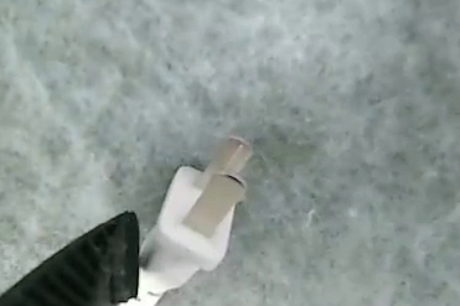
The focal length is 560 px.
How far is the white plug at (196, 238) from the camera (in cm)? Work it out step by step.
Actual span: about 1.6 cm
Opposite edges: (157, 221), (226, 252)
Apparent span = sqrt((226 - 157)^2 + (252 - 221)^2) = 76 px
Distance = focal length * actual span / apparent span = 560 * 1.6 / 76 = 11.8 cm
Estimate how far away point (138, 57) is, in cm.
11.3
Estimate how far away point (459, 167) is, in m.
0.12
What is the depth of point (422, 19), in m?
0.11
